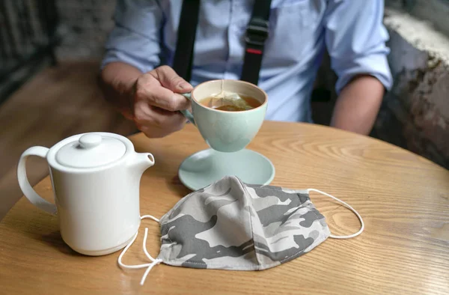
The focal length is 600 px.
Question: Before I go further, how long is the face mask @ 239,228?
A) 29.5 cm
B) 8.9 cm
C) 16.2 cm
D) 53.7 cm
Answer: A) 29.5 cm

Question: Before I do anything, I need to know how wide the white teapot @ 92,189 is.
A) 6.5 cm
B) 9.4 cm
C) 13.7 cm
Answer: C) 13.7 cm

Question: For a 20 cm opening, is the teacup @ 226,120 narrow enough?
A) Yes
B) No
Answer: A) Yes

